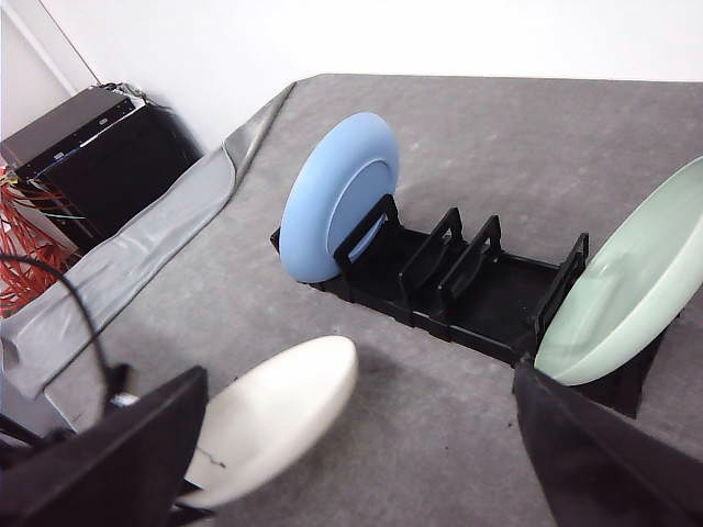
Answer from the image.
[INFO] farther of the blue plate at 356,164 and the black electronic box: The black electronic box.
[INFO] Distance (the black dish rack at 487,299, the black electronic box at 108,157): 156.1 cm.
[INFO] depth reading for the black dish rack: 51.1 cm.
